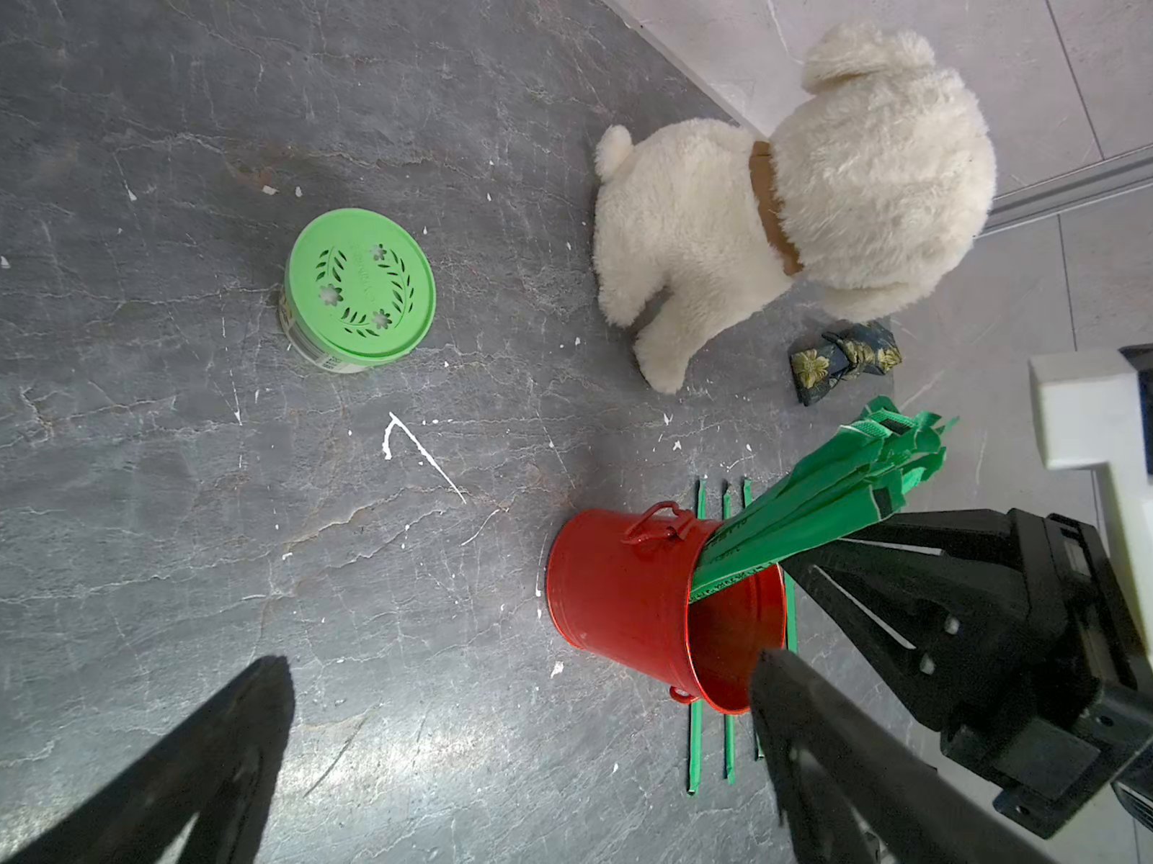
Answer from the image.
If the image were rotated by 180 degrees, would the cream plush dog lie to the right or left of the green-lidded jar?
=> Left
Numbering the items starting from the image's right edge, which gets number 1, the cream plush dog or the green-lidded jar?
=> The cream plush dog
